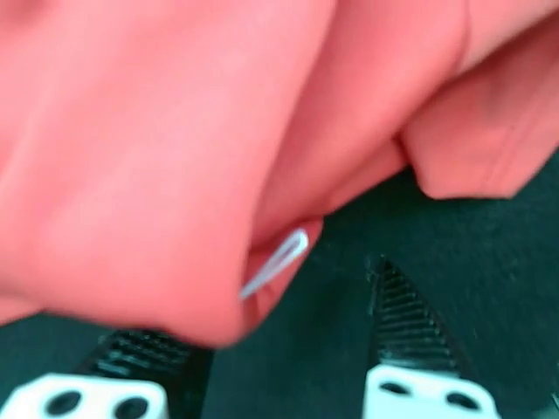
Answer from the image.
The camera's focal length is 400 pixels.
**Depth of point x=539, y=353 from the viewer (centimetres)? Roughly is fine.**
15

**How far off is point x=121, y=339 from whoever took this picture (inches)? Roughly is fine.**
3

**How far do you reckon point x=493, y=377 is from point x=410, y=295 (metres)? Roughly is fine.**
0.09

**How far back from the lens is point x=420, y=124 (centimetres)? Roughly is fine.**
12

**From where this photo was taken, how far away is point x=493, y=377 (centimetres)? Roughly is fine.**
16

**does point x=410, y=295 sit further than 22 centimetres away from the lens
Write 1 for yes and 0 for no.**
0

